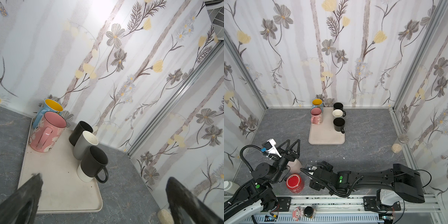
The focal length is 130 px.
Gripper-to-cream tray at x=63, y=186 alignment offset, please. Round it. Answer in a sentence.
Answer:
In the wrist camera view, aligning the jaws with the cream tray at x=63, y=186 takes a move of 12 centimeters left and 29 centimeters down.
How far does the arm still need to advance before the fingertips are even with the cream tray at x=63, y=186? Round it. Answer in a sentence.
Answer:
Only counting the approach direction, the cream tray at x=63, y=186 is forward of the fingertip plane by 19 centimeters.
